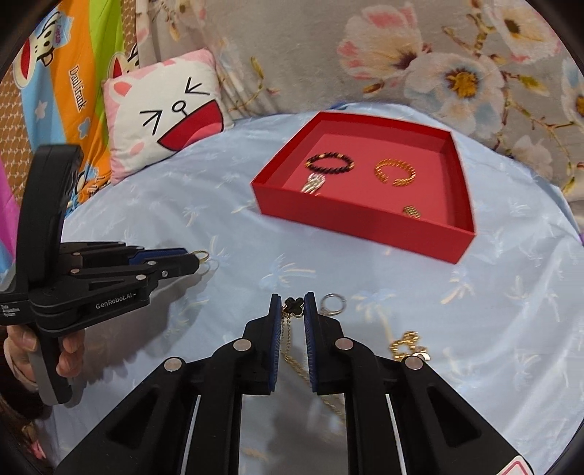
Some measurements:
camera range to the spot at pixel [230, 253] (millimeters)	235
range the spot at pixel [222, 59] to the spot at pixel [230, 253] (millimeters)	616
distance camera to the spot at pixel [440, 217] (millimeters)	232
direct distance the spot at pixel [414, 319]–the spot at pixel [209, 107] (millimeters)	616
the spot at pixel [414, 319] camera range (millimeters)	162
